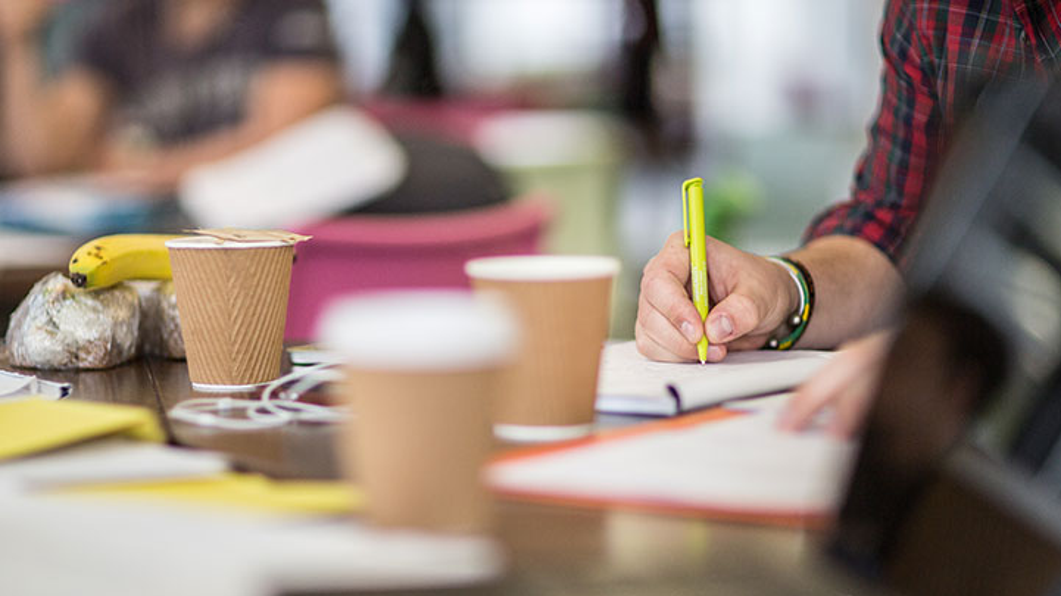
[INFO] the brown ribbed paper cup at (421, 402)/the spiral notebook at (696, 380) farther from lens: the spiral notebook
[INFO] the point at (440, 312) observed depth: 82.7 centimeters
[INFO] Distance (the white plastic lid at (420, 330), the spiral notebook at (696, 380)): 41.9 centimeters
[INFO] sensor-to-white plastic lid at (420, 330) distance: 81.8 centimeters
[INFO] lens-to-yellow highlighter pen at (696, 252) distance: 131.3 centimeters
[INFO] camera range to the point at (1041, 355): 103.8 centimeters
